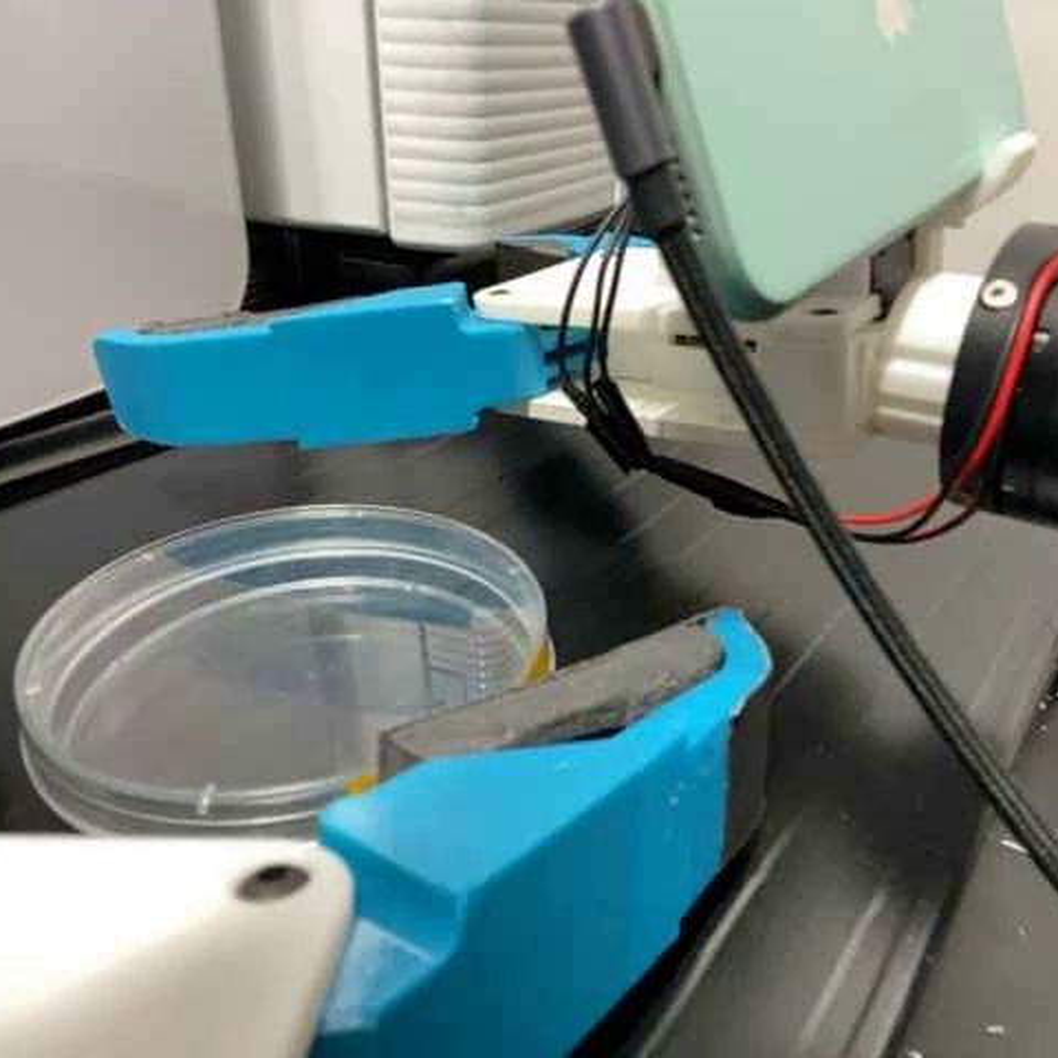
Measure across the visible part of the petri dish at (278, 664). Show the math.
Real size ≈ 8.8 cm
Edges: (16, 707), (549, 636)
Size in the image = √((549 − 16)² + (707 − 636)²) = 538 px
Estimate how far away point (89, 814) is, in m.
0.145
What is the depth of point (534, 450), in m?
0.307
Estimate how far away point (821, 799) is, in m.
0.173
